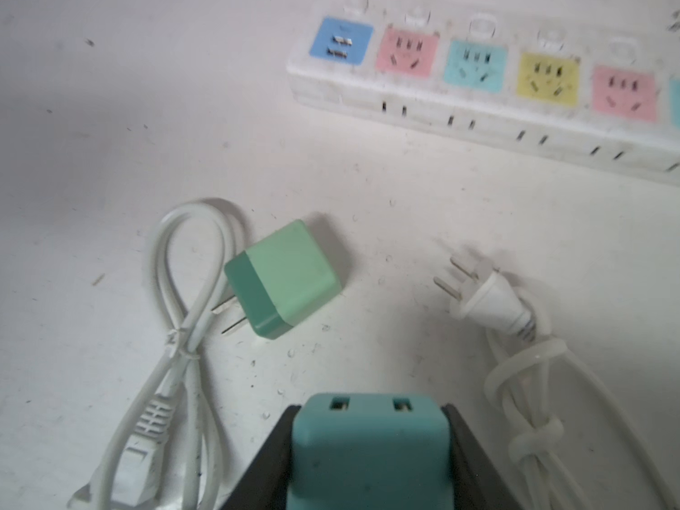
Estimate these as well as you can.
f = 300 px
- Identify whichever of the spot at (135, 26) and the spot at (383, 46) lies farther from the camera. Reply in plain English.
- Of the spot at (135, 26) and the spot at (383, 46), the one sitting further away is the spot at (135, 26).
- depth of the spot at (93, 5)
Answer in mm. Reply in plain English.
- Measured from the camera, the spot at (93, 5) is 276mm away.
- The spot at (427, 101) — depth? Answer in mm. Reply in plain English.
- The range from the camera to the spot at (427, 101) is 173mm.
- Looking at this photo, what's the depth of the spot at (494, 159)? Answer in mm. Reply in plain English.
- In this image, the depth of the spot at (494, 159) is roughly 185mm.
- what depth is the spot at (616, 177) at
Answer in mm. Reply in plain English.
- The distance from the camera to the spot at (616, 177) is 171mm.
- Report the depth value at the spot at (73, 347). Answer in mm. Reply in plain English.
- The distance between the lens and the spot at (73, 347) is 184mm.
- What's the length of the vector from the spot at (135, 26) to the spot at (427, 101)? Answer in mm. Reply in plain English.
- The distance separating the spot at (135, 26) and the spot at (427, 101) is roughly 252mm.
- Compute the norm of the vector from the spot at (383, 46) to the spot at (616, 177). Answer in mm. Reply in plain English.
- The distance from the spot at (383, 46) to the spot at (616, 177) is 164mm.
